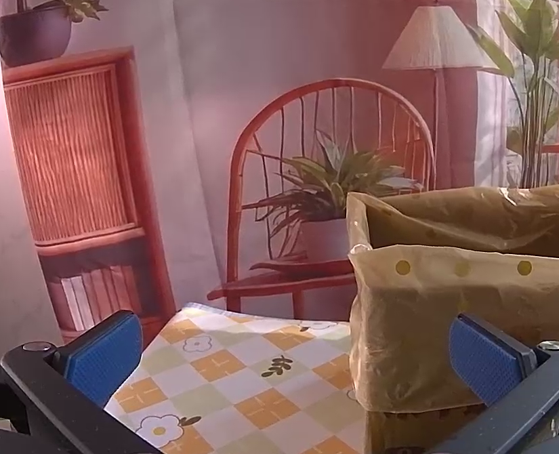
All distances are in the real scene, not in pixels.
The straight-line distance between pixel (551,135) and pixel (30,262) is 124cm.
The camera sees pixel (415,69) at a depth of 86cm.
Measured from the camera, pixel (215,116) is 78cm away.
